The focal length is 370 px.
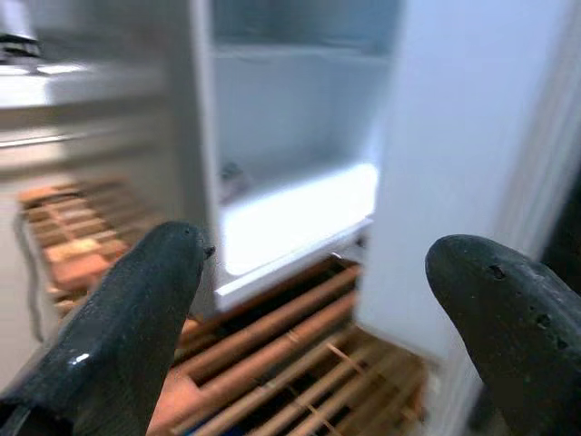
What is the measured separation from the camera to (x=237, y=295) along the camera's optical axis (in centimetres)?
31.4

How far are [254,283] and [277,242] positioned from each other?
0.201 ft

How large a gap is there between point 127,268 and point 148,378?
0.069ft

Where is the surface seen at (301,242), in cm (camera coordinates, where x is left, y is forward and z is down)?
(-1.2, 38.0, 2.8)

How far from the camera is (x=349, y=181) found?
1.695 ft

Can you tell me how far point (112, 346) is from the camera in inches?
2.21

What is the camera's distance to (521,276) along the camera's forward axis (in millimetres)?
71

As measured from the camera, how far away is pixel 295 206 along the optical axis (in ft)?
1.47

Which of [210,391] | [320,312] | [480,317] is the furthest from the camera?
[320,312]

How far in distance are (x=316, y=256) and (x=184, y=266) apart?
30.3 centimetres

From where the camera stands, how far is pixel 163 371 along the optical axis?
0.249 ft

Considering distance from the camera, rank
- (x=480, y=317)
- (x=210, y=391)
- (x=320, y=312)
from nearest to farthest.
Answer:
(x=480, y=317)
(x=210, y=391)
(x=320, y=312)

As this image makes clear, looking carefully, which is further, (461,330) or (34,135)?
(34,135)

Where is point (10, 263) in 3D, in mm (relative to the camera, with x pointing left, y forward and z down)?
(442, 570, 77)

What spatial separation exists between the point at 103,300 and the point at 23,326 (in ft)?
2.34

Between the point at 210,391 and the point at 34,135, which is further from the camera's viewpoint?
the point at 34,135

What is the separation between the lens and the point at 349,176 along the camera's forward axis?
0.53m

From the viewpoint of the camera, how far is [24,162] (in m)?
0.54

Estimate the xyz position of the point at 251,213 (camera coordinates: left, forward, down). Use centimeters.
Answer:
(4.4, 42.4, -0.1)

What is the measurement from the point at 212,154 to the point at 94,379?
0.664 ft

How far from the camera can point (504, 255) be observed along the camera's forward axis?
0.08 meters

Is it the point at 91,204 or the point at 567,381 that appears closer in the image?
the point at 567,381

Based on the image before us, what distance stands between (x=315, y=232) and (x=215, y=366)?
0.556ft
